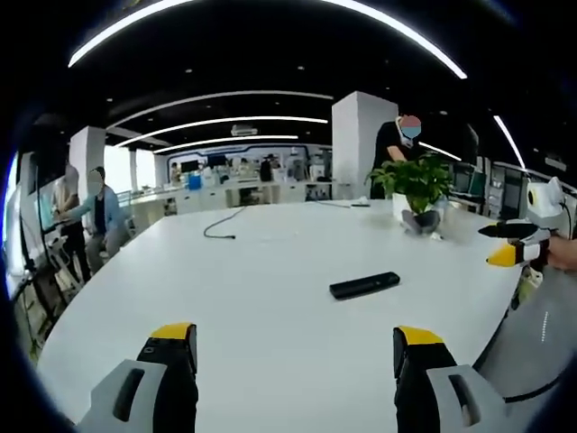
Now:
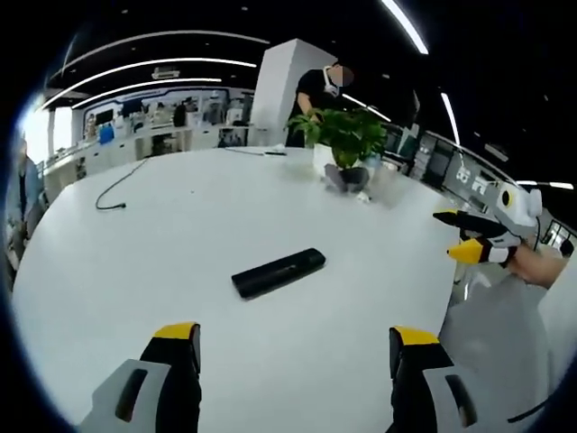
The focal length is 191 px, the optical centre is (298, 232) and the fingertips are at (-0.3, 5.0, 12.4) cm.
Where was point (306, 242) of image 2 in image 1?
[386, 268]
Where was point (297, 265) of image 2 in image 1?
[379, 282]
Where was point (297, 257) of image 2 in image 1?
[379, 277]
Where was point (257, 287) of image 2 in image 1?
[348, 293]
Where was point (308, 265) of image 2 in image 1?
[387, 283]
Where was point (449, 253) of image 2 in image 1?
[488, 260]
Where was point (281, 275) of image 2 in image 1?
[366, 287]
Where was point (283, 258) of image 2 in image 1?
[369, 277]
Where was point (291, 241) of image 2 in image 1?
[375, 267]
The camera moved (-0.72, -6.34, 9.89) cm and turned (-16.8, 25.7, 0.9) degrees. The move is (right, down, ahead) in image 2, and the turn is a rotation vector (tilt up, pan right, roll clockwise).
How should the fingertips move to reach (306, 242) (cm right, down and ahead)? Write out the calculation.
Match in image 1: (386, 268)
Lens distortion: too large to triangulate
Depth: about 36.0 cm
Right of the camera = (x - centre x) * depth / focal length = (306 - 298) * 36.0 / 191 = 1.5 cm
Down from the camera = (y - centre y) * depth / focal length = (242 - 232) * 36.0 / 191 = 1.9 cm
From the fingertips = (right, down, depth) - fingertips = (1.5, 1.9, 36.0) - (-0.3, 5.0, 12.4) = (1.8, -3.1, 23.6) cm
Between the fingers? no
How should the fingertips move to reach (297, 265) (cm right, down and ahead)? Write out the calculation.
Match in image 1: (379, 282)
Lens distortion: too large to triangulate
Depth: about 28.8 cm
Right of the camera = (x - centre x) * depth / focal length = (297 - 298) * 28.8 / 191 = -0.2 cm
Down from the camera = (y - centre y) * depth / focal length = (265 - 232) * 28.8 / 191 = 5.0 cm
From the fingertips = (right, down, depth) - fingertips = (-0.2, 5.0, 28.8) - (-0.3, 5.0, 12.4) = (0.1, 0.0, 16.4) cm
Between the fingers? no
